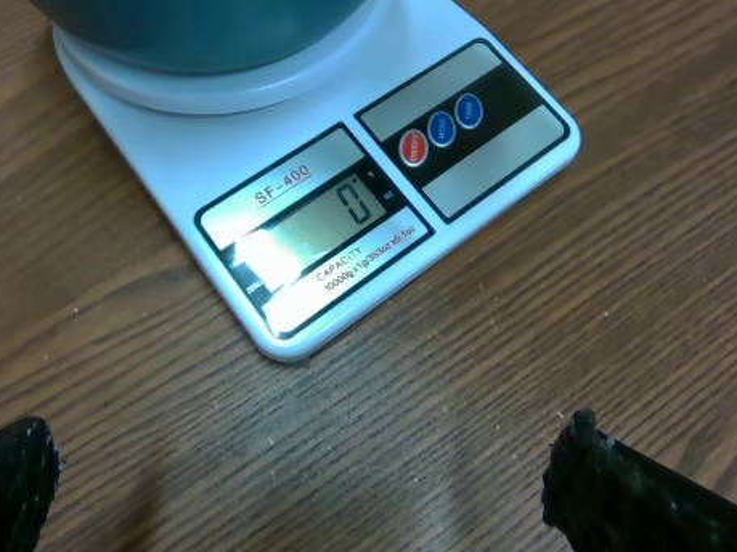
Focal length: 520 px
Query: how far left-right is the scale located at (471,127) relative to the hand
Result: 2.4 in to the right.
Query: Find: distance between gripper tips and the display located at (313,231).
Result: roughly 3.9 in
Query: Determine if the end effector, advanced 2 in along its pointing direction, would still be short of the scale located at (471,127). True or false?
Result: True.
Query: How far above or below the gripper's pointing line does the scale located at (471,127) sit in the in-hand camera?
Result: Around 1.2 in up, I think.
